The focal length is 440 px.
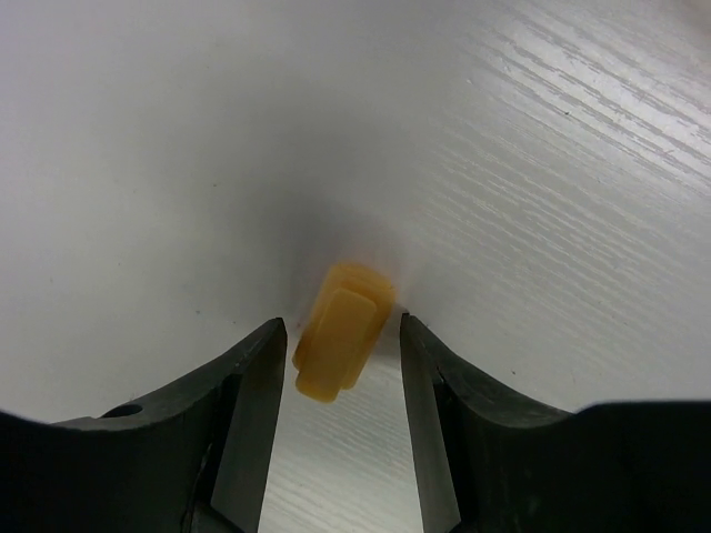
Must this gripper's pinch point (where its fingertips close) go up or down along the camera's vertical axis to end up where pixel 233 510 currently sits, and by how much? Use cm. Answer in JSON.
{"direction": "down", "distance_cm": 3.0}

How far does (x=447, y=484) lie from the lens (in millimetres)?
75

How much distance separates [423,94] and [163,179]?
0.09 m

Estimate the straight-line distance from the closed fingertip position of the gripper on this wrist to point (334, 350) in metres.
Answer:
0.01

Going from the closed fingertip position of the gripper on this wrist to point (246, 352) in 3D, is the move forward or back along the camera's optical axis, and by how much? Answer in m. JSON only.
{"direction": "back", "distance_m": 0.041}

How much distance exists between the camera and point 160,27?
133 millimetres

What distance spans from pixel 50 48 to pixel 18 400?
14.5 centimetres

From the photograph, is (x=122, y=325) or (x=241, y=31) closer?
(x=241, y=31)

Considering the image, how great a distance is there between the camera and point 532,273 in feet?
0.45

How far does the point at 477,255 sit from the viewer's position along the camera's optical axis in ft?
0.46

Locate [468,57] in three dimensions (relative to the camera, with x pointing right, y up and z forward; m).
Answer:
(0.031, 0.060, 0.123)

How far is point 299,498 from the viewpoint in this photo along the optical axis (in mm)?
180

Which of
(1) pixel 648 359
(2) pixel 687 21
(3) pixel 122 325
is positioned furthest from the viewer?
(3) pixel 122 325

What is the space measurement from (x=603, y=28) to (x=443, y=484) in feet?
0.40

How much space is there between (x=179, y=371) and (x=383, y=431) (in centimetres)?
8.2

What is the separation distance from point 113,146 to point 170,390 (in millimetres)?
100

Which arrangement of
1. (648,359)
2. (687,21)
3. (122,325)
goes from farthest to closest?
(122,325) > (648,359) > (687,21)

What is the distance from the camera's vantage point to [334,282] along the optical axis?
0.445 ft

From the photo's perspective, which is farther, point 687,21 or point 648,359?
point 648,359

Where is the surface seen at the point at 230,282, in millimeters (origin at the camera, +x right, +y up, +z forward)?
(-45, -5, 156)

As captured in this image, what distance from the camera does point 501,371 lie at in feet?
0.49

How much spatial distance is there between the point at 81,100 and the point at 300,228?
3.31 inches

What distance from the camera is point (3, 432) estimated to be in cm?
3.7

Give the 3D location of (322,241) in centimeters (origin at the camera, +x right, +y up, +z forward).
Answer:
(-1.2, 0.9, 14.6)

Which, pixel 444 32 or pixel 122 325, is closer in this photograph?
pixel 444 32

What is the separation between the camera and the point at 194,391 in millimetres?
85

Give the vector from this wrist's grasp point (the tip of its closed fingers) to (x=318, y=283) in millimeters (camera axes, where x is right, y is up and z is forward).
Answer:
(-8, 14, 1)
